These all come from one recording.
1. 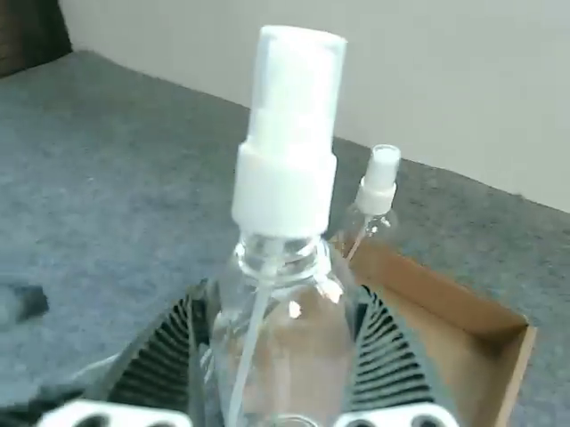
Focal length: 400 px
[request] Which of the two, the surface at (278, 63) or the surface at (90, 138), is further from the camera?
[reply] The surface at (90, 138)
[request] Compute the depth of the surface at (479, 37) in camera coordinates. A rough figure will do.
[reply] 36cm
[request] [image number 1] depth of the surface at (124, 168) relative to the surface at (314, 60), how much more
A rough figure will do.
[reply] 36cm
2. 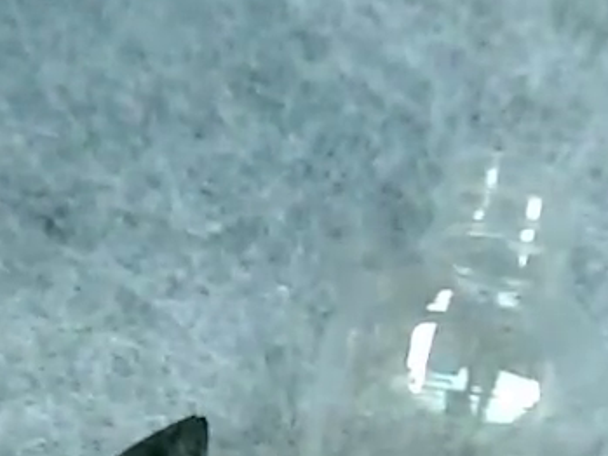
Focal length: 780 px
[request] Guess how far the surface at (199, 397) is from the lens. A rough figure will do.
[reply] 14cm
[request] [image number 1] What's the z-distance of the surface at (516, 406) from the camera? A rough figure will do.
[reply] 27cm
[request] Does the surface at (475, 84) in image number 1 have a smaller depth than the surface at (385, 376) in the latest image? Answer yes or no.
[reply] No
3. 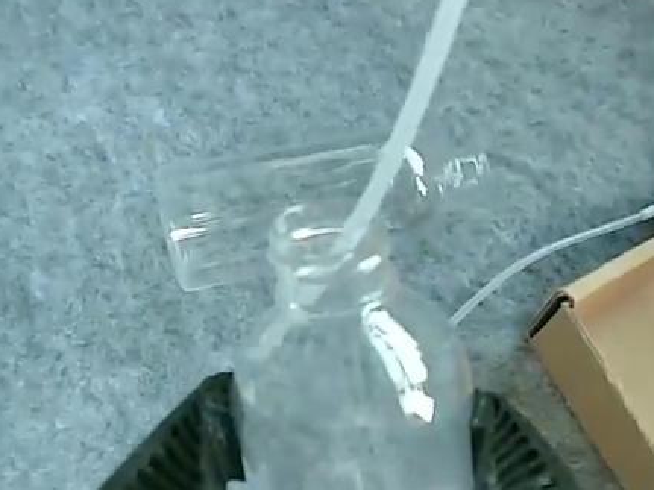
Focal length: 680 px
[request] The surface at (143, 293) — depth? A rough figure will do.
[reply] 24cm
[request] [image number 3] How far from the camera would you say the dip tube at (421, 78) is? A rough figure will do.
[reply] 28cm
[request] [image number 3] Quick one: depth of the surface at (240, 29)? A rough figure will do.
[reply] 29cm
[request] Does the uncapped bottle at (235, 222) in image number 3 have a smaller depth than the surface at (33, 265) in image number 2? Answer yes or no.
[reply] No
